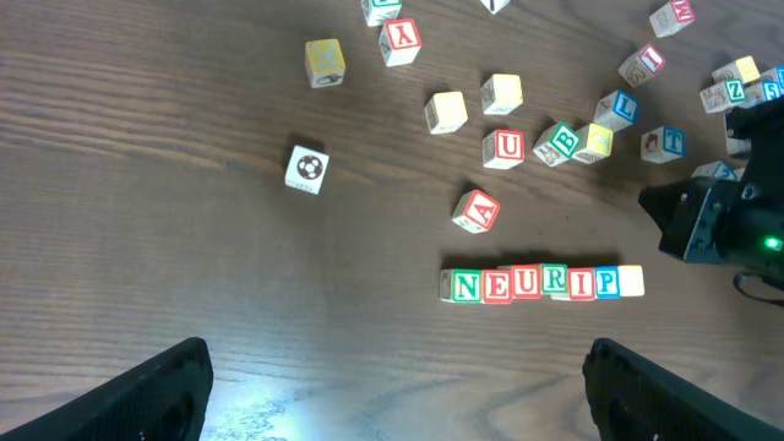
grip width for the red-faced cube seen at column 505, row 141 (centimeters): 4
estimated 3D distance, the yellow-faced cube seen at column 445, row 109 to the red-faced cube seen at column 505, row 141 (centimeters): 7
